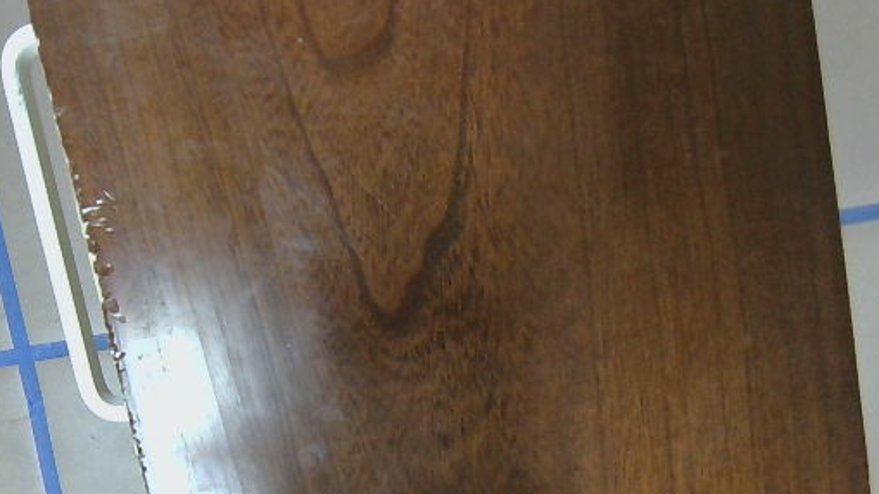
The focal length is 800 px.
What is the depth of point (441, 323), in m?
0.283
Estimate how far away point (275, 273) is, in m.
0.281
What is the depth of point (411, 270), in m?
0.281
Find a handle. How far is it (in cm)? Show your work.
Pixel: (45, 206)
Edge pixels: (12, 33), (106, 418)
Size in the image = √((106 − 12)² + (418 − 33)²) = 396 px
True size ≈ 16.2 cm
Depth = focal length × true size ÷ size in the image = 800 × 16.2 ÷ 396 = 32.7 cm
